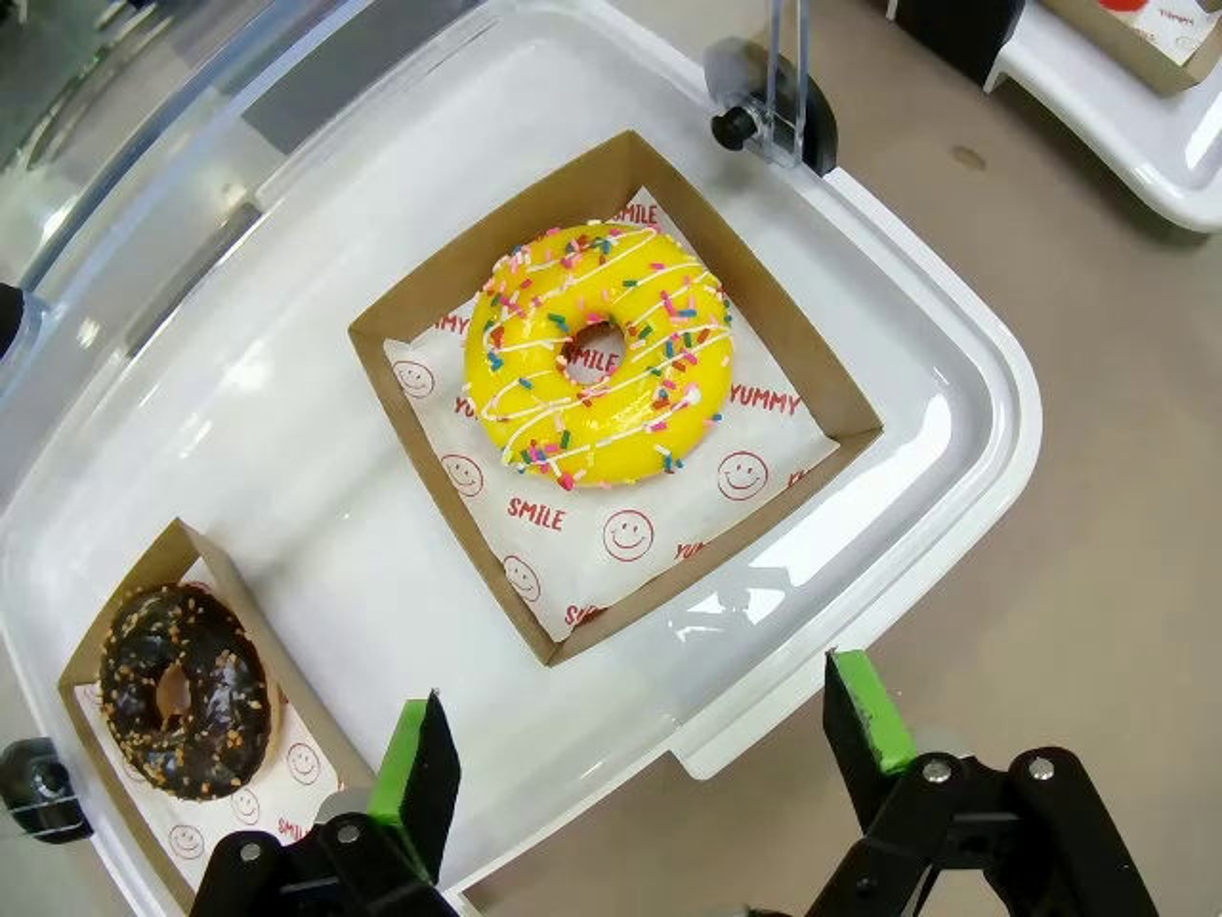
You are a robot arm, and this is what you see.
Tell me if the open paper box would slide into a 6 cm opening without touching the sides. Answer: No.
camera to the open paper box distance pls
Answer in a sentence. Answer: From where the picture was taken, the open paper box is about 24.1 cm away.
